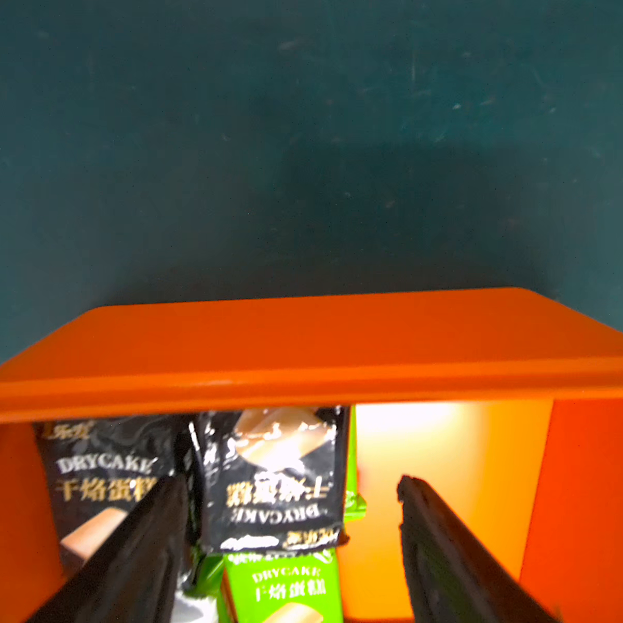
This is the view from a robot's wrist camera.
Along the tool axis, the black packet at (272, 455) sits beyond the tool tip by 8 mm.
Lining up the fingers on the black packet at (272, 455) means moving them 7 mm to the left and 7 mm up.
